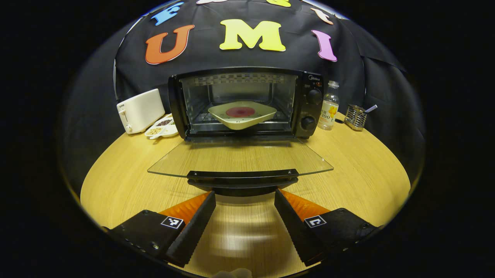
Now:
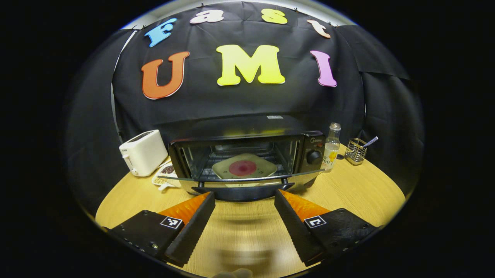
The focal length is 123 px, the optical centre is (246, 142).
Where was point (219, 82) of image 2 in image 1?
[221, 47]
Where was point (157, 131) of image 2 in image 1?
[156, 90]
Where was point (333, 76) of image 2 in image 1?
[334, 52]
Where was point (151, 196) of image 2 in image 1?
[141, 149]
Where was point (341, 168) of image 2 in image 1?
[341, 130]
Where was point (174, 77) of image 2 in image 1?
[178, 45]
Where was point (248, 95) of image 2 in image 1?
[248, 58]
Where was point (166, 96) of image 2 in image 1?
[168, 60]
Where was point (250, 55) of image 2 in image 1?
[253, 28]
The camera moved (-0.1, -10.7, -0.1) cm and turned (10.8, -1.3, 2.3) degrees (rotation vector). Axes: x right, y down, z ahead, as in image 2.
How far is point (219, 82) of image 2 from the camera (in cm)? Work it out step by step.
Same point in image 1: (221, 47)
Lens distortion: too large to triangulate
Depth ≈ 49.9 cm
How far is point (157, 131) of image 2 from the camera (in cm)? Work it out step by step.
Same point in image 1: (156, 90)
Lens distortion: too large to triangulate
Depth ≈ 45.7 cm
